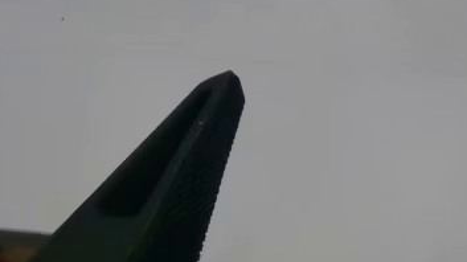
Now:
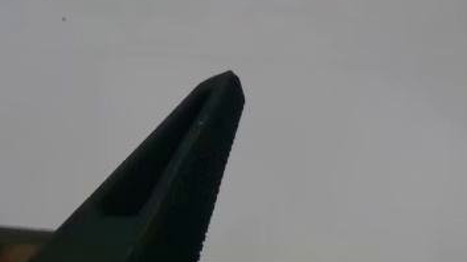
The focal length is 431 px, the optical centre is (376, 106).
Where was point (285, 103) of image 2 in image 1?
[285, 104]
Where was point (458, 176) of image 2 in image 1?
[459, 178]
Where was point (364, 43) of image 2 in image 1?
[365, 43]
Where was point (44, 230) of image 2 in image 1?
[41, 233]
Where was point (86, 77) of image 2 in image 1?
[85, 77]
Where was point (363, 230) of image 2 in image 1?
[363, 233]
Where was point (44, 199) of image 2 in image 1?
[42, 201]
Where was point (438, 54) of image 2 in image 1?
[439, 55]
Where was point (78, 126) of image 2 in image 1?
[77, 127]
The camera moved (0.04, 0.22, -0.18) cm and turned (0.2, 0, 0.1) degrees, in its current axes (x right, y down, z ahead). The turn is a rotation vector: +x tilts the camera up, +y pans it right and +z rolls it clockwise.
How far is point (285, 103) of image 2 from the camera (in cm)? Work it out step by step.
Same point in image 1: (285, 104)
Lens distortion: small
Corrected for the turn = (285, 104) rotated by (-0.2, 0, -0.1) degrees = (285, 106)
Shift in y = 106 - 103 = 3 px, too small to triangulate
Depth by eye ~ 31.1 cm
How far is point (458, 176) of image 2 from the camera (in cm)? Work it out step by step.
Same point in image 1: (459, 178)
Lens distortion: small
Corrected for the turn = (459, 178) rotated by (-0.2, 0, -0.1) degrees = (459, 179)
Shift in y = 179 - 176 = 3 px, too small to triangulate
Depth by eye ~ 27.9 cm
